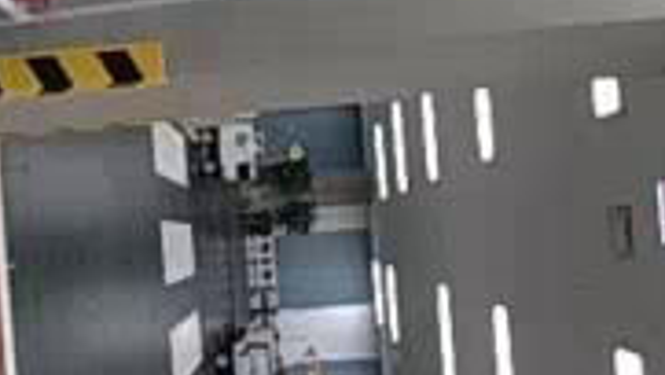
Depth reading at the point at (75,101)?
about 220 centimetres
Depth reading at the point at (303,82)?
about 234 centimetres
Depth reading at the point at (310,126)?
about 897 centimetres
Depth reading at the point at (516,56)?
about 235 centimetres
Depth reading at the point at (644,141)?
about 378 centimetres
